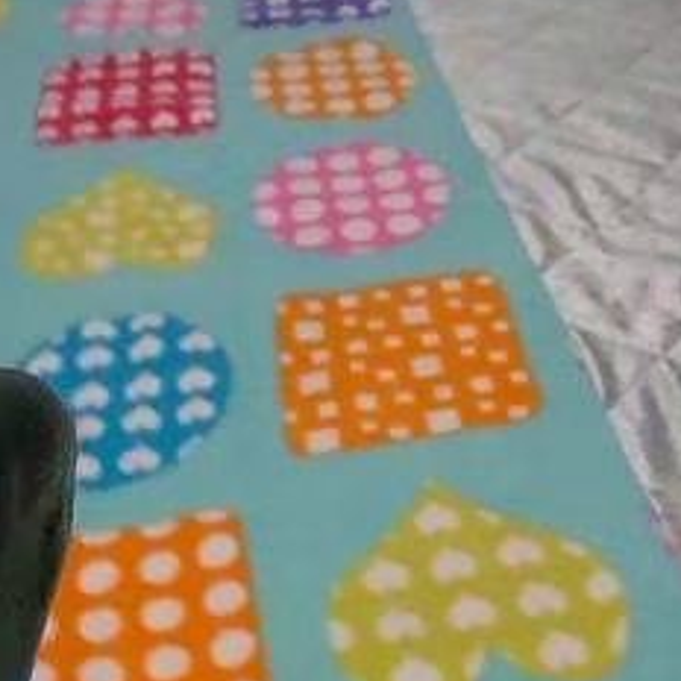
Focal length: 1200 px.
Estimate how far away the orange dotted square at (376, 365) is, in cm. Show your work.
True size ~ 13.2 cm
Opposite edges: (279, 378), (521, 347)
Size in the image = sqrt((521 - 279)**2 + (378 - 347)**2) = 244 px
Depth = focal length * true size / size in the image = 1200 * 13.2 / 244 = 64.9 cm
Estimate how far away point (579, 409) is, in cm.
61.1
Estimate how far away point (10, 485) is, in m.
0.09
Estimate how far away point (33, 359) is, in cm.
65.7
